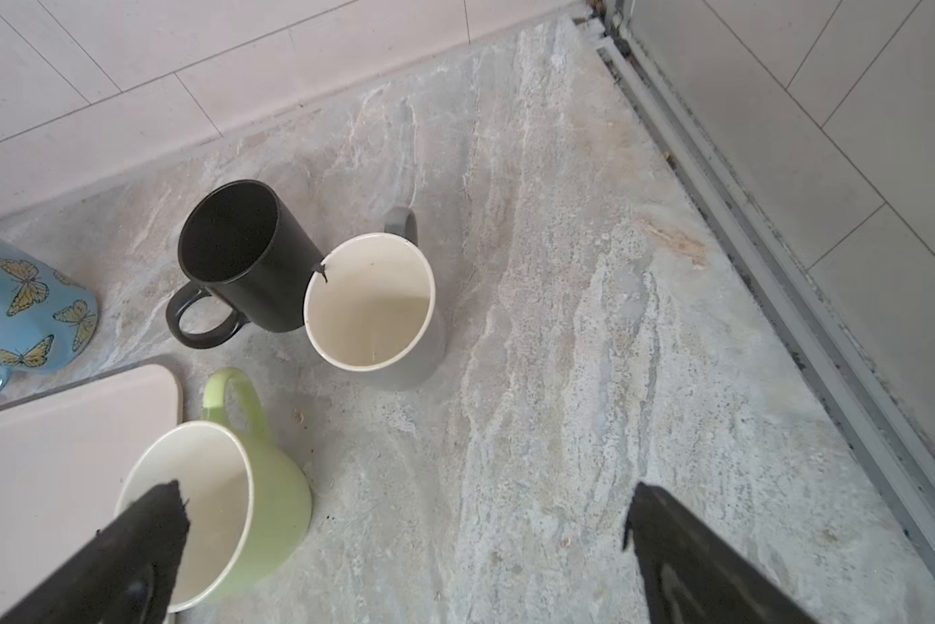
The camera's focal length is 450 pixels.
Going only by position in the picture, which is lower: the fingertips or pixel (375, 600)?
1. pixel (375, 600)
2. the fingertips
1
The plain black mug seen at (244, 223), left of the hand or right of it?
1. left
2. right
1
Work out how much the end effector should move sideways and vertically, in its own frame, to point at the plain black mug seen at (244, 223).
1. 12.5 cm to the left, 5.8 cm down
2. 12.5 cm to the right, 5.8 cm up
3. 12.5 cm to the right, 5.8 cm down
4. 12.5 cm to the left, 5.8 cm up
1
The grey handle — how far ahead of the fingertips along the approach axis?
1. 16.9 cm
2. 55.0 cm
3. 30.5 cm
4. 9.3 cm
3
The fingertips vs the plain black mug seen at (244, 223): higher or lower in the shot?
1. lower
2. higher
1
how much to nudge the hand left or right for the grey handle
0.3 cm to the right
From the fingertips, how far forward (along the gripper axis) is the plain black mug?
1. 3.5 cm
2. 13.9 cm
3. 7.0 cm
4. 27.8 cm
4
